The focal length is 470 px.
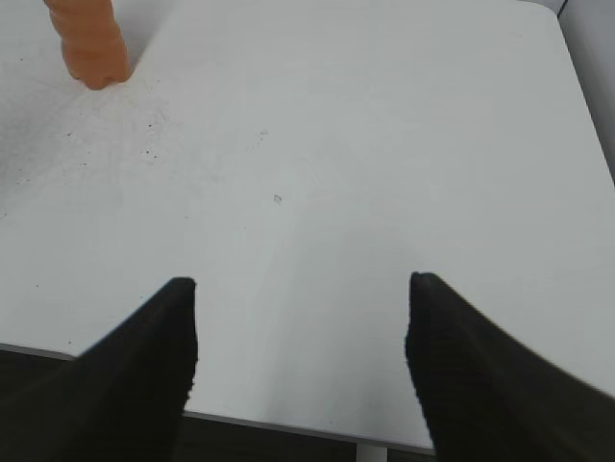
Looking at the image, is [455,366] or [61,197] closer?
[455,366]

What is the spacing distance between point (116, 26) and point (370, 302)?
0.347m

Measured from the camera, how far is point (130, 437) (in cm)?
7.8

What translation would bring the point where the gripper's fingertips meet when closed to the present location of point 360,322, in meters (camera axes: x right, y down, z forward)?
(0.040, 0.057, 0.233)

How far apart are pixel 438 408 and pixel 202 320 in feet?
0.885

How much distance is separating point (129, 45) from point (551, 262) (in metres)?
0.480

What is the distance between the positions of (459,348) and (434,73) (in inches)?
19.56

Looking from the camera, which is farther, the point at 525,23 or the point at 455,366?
the point at 525,23

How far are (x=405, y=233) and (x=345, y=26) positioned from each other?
0.303 metres

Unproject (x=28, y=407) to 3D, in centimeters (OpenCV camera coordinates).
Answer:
(-4.0, 2.8, 6.8)

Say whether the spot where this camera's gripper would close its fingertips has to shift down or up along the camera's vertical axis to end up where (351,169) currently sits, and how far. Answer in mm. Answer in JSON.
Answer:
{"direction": "up", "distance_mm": 66}

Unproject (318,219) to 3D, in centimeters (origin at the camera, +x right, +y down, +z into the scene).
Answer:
(0.8, 0.6, 40.6)

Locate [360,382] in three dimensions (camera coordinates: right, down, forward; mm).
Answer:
(35, 117, 328)

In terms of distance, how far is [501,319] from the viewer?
14.29 inches

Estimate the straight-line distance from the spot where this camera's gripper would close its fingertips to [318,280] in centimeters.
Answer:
25.3

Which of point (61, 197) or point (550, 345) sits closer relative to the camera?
point (550, 345)

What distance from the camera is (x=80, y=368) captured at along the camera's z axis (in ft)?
0.259

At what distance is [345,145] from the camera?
0.461 metres

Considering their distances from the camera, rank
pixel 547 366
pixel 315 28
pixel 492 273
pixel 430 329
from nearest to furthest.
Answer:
pixel 547 366, pixel 430 329, pixel 492 273, pixel 315 28

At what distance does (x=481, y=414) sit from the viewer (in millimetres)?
78

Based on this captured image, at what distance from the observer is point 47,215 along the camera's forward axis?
391 millimetres

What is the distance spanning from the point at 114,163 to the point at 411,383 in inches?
12.29

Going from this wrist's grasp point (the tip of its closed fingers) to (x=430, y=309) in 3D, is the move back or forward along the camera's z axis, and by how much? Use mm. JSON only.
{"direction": "back", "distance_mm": 19}

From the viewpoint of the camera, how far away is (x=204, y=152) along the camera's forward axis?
443 mm

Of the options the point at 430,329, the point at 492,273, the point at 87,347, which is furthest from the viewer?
the point at 492,273

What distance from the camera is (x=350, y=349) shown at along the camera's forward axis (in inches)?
13.41

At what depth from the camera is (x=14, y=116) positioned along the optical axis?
1.488 feet
